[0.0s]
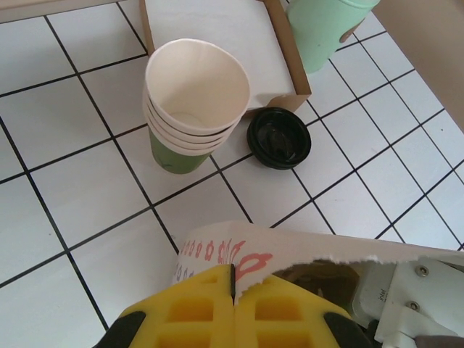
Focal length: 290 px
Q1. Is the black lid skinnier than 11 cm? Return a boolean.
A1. True

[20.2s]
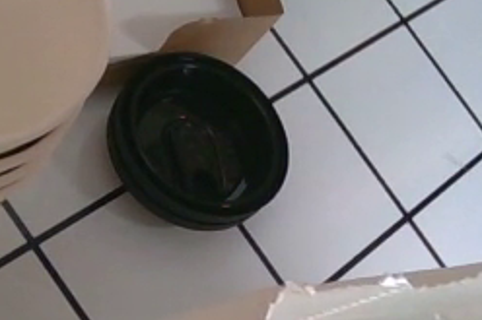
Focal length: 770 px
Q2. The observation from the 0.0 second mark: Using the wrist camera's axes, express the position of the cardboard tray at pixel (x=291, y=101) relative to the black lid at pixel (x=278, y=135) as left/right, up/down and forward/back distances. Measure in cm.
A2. Right by 1.8 cm, up by 4.8 cm and back by 0.3 cm

